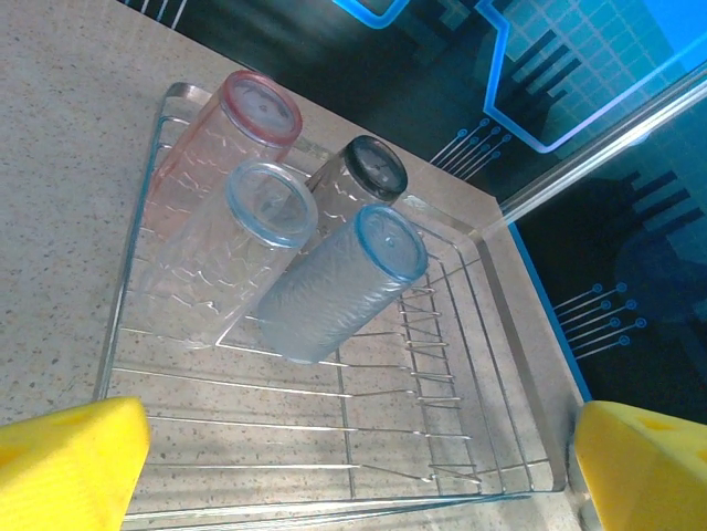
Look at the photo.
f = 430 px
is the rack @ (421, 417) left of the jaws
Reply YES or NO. NO
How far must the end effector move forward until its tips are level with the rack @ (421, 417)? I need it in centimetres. 28.4
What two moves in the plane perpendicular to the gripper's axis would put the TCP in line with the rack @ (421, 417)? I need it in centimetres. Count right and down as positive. [6.9, 29.7]
